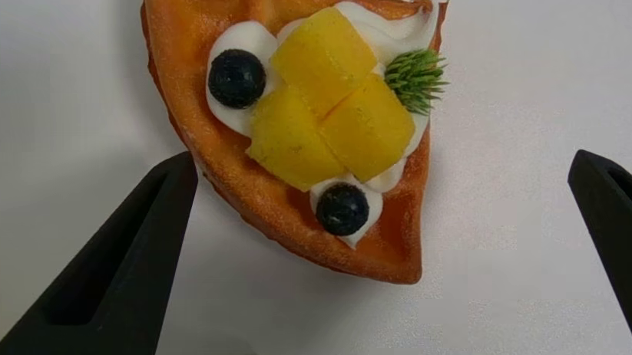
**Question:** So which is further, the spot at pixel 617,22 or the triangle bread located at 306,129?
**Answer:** spot at pixel 617,22

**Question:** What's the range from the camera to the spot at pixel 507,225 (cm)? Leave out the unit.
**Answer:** 17.0

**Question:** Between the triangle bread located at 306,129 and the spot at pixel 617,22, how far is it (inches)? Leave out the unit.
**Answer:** 5.4

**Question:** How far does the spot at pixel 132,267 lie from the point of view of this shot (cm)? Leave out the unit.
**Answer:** 8.3

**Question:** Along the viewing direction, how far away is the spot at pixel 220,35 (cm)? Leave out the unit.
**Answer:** 12.1

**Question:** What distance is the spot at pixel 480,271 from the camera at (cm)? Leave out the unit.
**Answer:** 16.9

